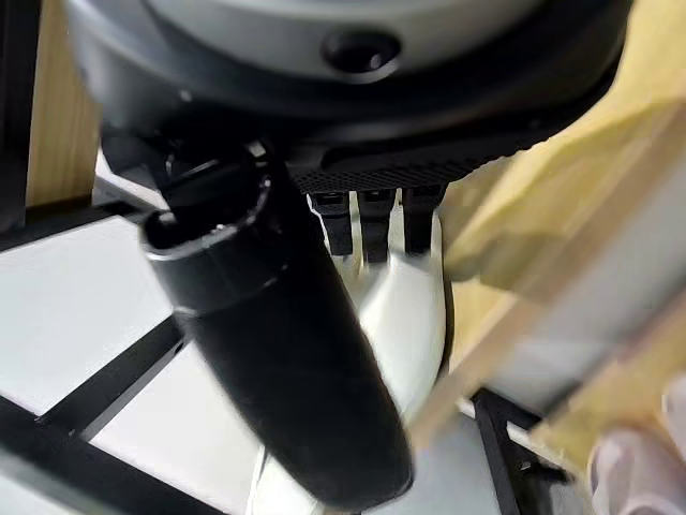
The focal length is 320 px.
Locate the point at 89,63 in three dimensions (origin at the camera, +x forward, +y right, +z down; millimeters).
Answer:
(49, -38, -31)

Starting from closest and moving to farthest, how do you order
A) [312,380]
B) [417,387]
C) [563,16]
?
[563,16] < [312,380] < [417,387]

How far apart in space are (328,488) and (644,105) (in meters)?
0.215

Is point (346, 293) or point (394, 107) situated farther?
point (346, 293)

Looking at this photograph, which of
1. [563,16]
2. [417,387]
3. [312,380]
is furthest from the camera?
[417,387]

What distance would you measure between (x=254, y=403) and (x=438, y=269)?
129 millimetres

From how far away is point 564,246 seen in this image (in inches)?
6.26

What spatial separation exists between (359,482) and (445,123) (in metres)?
0.087

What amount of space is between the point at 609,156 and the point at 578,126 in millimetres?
41

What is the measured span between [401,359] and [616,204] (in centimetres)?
12.4

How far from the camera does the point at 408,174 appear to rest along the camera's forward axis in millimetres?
74

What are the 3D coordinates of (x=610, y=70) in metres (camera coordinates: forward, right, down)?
(0.056, 0.047, -0.034)

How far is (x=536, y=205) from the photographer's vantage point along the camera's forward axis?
0.638ft

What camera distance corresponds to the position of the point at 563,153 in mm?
196

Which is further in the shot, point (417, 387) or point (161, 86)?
point (417, 387)

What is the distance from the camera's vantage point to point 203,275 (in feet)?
0.185

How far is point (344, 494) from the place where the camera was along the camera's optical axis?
86mm

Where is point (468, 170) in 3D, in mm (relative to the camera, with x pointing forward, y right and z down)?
(73, 28, -22)

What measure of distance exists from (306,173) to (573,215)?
16.1 cm

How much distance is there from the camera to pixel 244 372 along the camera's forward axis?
6.7 cm

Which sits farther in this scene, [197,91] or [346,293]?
[346,293]

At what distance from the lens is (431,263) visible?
6.79 inches

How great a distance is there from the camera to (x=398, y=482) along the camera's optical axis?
9.1cm
